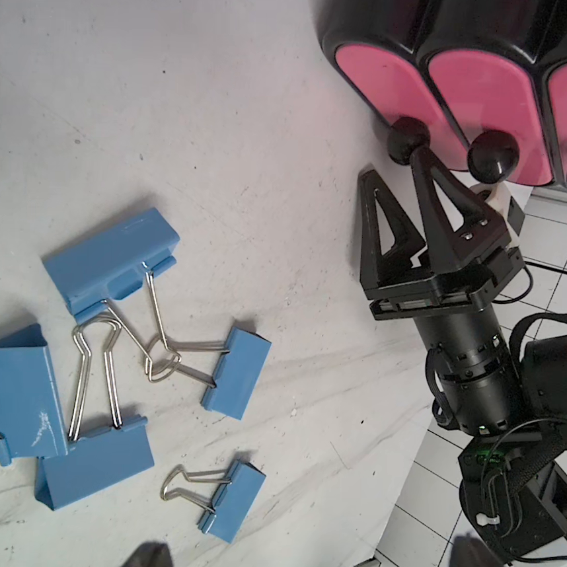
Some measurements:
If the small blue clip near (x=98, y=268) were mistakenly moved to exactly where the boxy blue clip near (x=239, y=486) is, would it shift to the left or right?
Right.
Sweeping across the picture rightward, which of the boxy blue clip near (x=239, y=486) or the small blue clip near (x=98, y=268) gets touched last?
The boxy blue clip.
